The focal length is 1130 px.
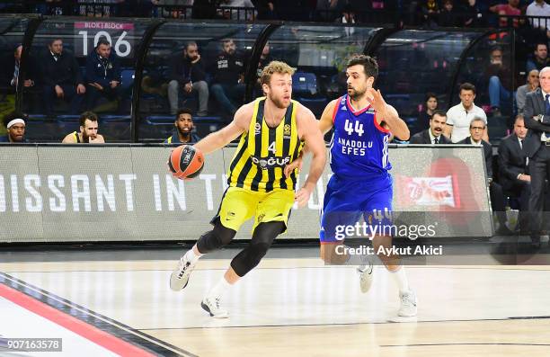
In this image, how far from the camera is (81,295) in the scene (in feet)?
34.4

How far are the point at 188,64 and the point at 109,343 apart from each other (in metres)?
9.08

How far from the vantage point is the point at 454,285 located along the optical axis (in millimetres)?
11555

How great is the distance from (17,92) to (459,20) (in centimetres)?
868

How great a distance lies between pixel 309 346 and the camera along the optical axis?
26.8 feet

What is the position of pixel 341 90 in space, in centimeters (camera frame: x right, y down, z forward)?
(101, -133, 1714)

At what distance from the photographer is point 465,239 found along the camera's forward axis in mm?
15047

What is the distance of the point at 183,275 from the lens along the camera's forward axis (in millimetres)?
9914

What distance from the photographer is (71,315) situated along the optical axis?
9234mm

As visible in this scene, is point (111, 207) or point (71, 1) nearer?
point (111, 207)

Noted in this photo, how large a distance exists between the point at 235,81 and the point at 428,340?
893cm

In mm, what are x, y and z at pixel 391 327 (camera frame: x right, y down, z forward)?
(928, 1190, 9039)

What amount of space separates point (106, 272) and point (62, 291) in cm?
160

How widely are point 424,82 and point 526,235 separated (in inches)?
119

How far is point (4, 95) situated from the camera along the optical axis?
15891mm

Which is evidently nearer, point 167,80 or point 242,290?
point 242,290

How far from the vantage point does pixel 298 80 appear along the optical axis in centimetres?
1694

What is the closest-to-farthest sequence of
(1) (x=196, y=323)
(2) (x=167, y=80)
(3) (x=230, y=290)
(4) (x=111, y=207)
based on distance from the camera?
(1) (x=196, y=323)
(3) (x=230, y=290)
(4) (x=111, y=207)
(2) (x=167, y=80)

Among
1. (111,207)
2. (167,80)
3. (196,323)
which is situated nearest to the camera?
(196,323)

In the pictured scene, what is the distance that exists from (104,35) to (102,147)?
8.88 feet

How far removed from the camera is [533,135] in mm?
14891

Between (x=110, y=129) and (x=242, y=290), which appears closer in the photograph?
(x=242, y=290)

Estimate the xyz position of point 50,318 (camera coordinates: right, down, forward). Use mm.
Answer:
(-1777, 1111, 8984)
